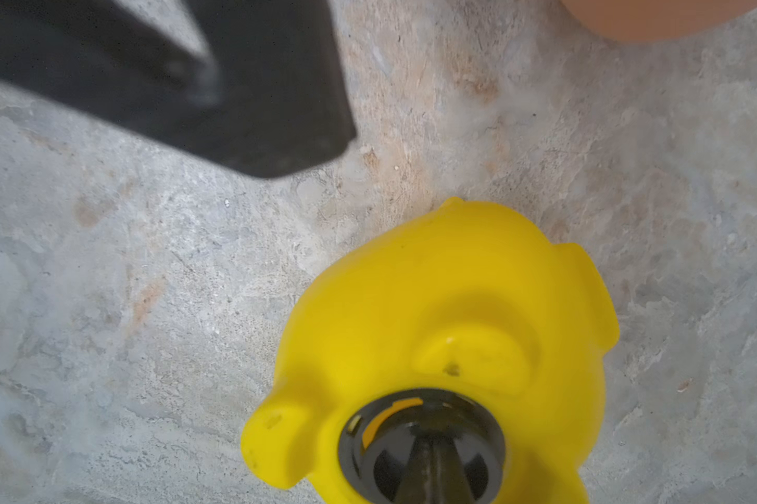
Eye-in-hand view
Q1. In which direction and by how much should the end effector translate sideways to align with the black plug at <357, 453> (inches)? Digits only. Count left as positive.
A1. +0.7

